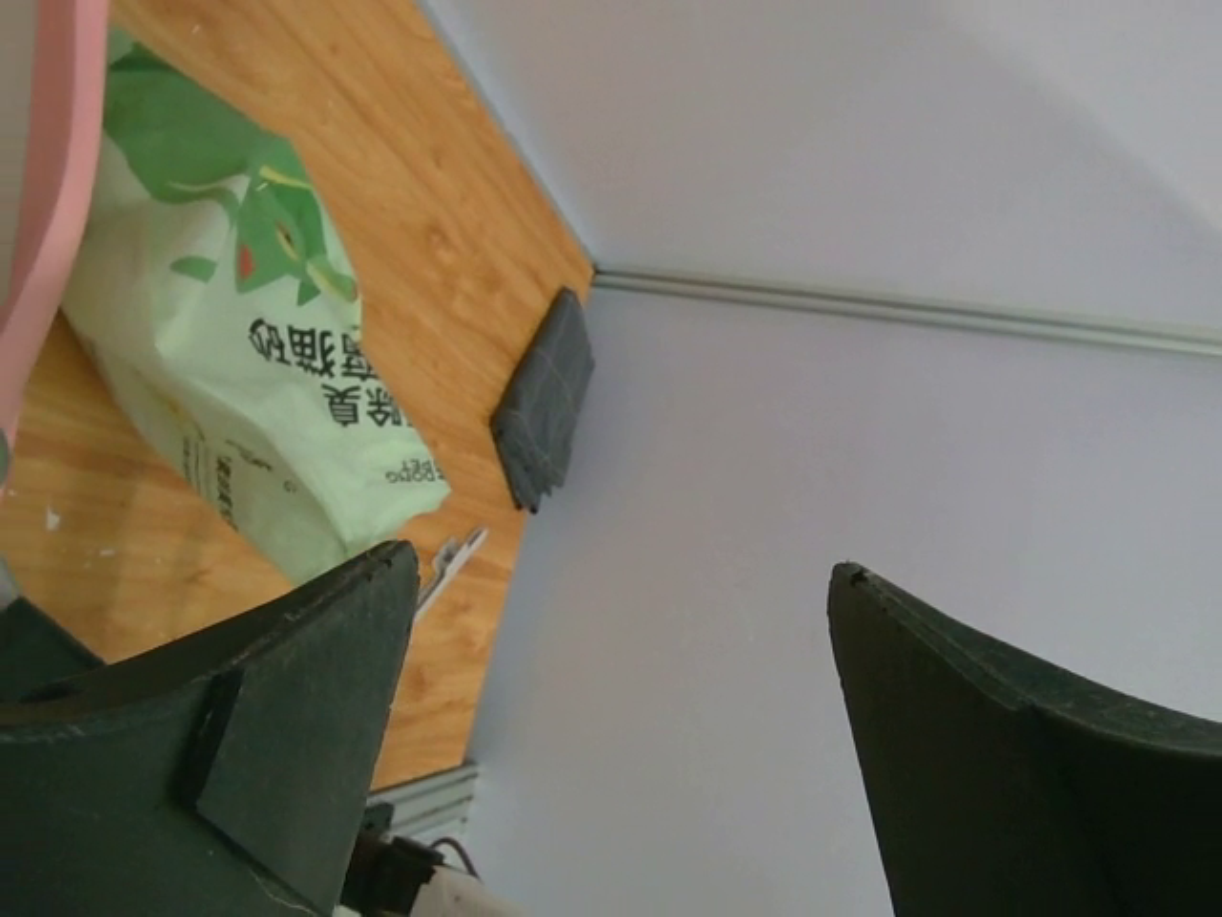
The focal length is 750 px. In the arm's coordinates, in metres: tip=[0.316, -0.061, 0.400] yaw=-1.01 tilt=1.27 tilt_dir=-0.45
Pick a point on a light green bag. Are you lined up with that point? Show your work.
Light green bag: pixel (214, 300)
Where the gripper would land if it went straight down: left of the picture
Offset right in the picture ≈ 0.135 m
Offset up in the picture ≈ 0.021 m
Picture right, in the arm's axes = (cos(yaw), sin(yaw)) = (cos(-1.01), sin(-1.01)) = (0.532, -0.847)
Picture up, in the arm's axes = (-sin(yaw), cos(yaw)) = (0.847, 0.532)
Move = offset right × picture right + offset up × picture up = 0.135 × (0.532, -0.847) + 0.021 × (0.847, 0.532) = (0.090, -0.103) m
Goal = tip + move = (0.316, -0.061) + (0.090, -0.103) = (0.406, -0.164) m
Length of the move = √(0.090² + (-0.103)²) = 0.137 m
Lined up (within 0.02 m)? 0.137 ≥ 0.02, so no
